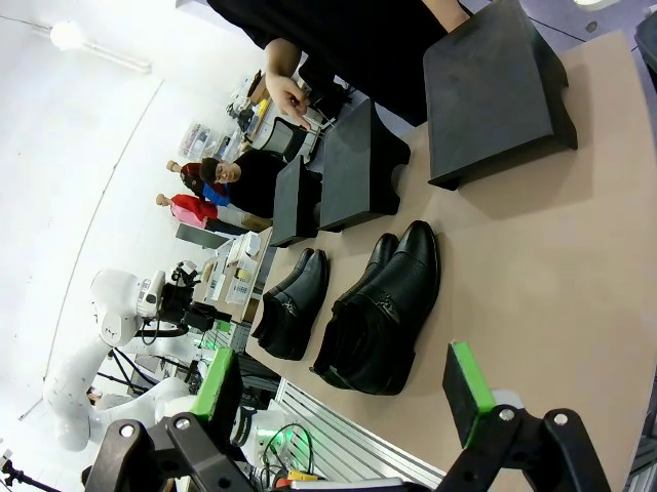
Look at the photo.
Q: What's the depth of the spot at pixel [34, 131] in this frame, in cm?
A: 364.3 centimeters
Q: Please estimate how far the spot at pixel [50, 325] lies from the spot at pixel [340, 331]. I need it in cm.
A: 478.3 centimeters
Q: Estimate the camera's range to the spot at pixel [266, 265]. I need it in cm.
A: 221.8 centimeters
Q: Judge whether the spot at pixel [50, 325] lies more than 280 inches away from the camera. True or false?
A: false
